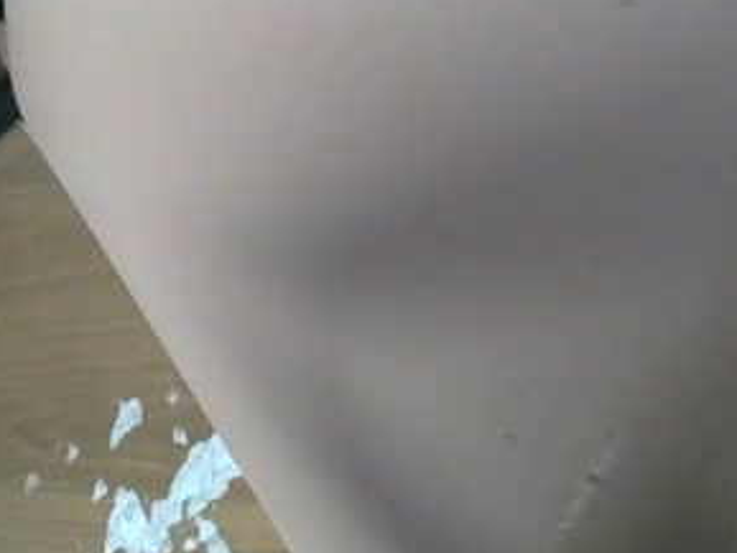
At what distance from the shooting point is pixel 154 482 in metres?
0.439

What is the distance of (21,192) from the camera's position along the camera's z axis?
0.530m

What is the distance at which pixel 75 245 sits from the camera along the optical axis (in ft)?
1.634

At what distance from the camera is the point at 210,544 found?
0.416 m

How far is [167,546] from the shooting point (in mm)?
429

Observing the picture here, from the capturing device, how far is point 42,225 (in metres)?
0.516

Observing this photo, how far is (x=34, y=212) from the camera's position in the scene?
0.522m

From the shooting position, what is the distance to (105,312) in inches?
18.72
